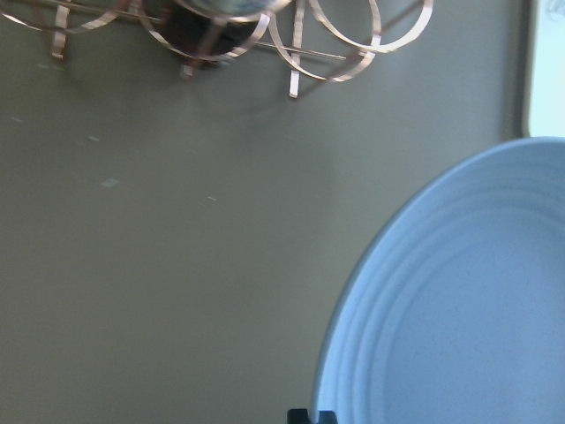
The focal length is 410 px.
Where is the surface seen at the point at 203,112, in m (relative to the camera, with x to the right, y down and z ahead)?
(-0.061, -0.078, 0.315)

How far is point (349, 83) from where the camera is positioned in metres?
0.363

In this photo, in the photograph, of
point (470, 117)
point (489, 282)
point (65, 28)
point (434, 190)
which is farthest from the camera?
point (470, 117)

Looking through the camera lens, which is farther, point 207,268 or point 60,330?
point 207,268

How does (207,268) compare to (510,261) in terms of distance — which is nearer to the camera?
(510,261)

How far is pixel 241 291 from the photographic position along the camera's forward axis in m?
0.329

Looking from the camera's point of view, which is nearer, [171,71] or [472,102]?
[171,71]

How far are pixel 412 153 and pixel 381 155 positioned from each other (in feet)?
0.112

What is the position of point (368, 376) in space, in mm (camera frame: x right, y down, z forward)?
(38, 72, 182)

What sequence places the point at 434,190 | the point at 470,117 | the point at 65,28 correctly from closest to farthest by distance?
the point at 434,190 → the point at 65,28 → the point at 470,117

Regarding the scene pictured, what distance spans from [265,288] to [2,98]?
22.8 cm

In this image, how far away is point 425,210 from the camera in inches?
6.94

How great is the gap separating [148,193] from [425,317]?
20.8 centimetres

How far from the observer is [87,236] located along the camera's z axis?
0.946 ft

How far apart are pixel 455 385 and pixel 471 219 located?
0.263ft

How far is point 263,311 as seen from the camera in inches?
13.21

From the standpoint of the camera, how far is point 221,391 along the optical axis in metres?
0.318

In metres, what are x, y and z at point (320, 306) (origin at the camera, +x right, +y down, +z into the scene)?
(0.032, 0.079, 0.353)

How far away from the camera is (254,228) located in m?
0.333

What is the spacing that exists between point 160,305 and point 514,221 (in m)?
0.239

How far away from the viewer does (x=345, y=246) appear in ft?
1.187

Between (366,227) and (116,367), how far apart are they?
9.05 inches

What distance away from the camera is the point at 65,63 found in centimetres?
27.9
